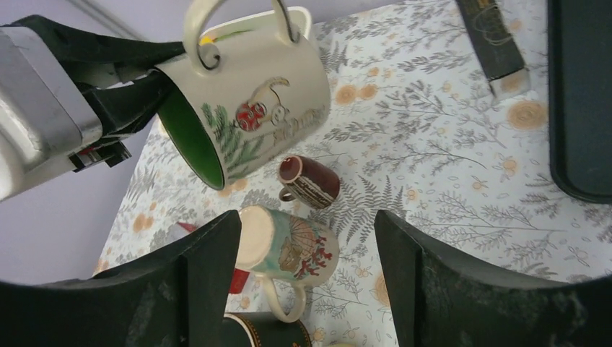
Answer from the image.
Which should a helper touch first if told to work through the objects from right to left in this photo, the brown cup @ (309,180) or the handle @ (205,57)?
the brown cup
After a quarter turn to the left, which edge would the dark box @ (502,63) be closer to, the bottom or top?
top
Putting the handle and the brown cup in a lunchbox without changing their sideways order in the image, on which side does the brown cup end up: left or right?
right
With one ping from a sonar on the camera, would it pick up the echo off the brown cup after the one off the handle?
yes
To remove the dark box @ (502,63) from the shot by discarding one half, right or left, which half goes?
right
